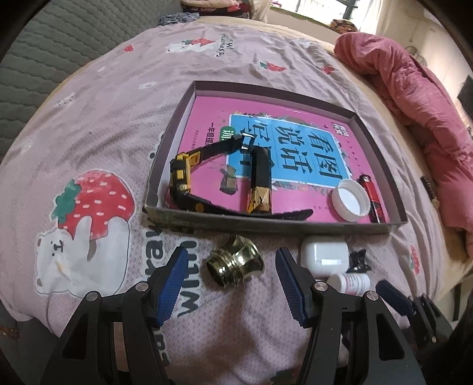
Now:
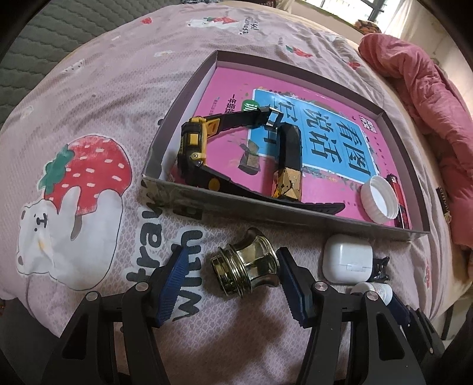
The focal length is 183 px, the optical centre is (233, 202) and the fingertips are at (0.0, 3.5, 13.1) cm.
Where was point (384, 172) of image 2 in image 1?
[357, 173]
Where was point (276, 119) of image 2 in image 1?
[249, 142]
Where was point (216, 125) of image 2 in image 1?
[198, 157]
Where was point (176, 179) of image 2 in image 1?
[170, 205]
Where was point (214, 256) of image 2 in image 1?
[209, 257]
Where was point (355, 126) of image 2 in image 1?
[327, 134]
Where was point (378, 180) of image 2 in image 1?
[349, 183]
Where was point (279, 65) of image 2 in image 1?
[252, 88]
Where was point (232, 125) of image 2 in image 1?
[212, 154]
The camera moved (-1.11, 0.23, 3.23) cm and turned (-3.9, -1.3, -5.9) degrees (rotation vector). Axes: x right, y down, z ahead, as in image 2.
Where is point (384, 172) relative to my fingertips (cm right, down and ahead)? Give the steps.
In image 1: (357, 173)
Lens distortion: too large to triangulate
Depth by eye ~ 17.4 cm
Right of the camera ~ 19.7 cm
Down from the camera ~ -4.0 cm
Offset = (right, down, depth) - fingertips = (19.7, -4.0, 17.4) - (0.0, 3.5, 13.1) = (19.7, -7.5, 4.3) cm
Between the fingers? no
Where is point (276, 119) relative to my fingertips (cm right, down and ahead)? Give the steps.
In image 1: (249, 142)
Lens distortion: too large to triangulate
Depth by eye ~ 16.1 cm
Right of the camera ~ 4.2 cm
Down from the camera ~ -8.1 cm
Offset = (right, down, depth) - fingertips = (4.2, -8.1, 16.1) - (0.0, 3.5, 13.1) = (4.2, -11.6, 3.0) cm
Between the fingers? no
